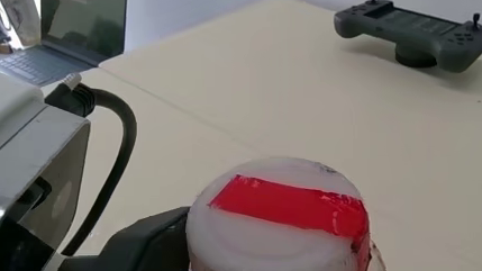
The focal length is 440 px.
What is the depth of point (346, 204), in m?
0.091
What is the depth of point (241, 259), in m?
0.082
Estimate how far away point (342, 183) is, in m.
0.096
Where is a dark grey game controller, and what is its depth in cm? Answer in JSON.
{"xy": [426, 41], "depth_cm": 54.3}
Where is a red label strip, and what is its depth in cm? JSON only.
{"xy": [299, 207], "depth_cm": 9.0}
